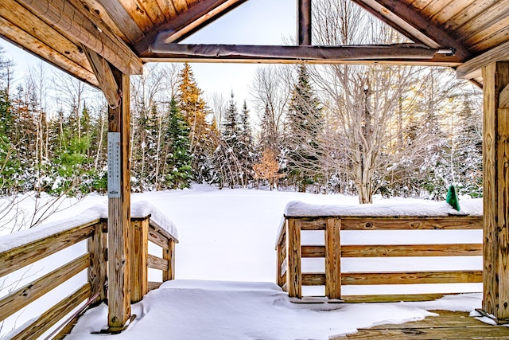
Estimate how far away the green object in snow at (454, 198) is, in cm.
272.7
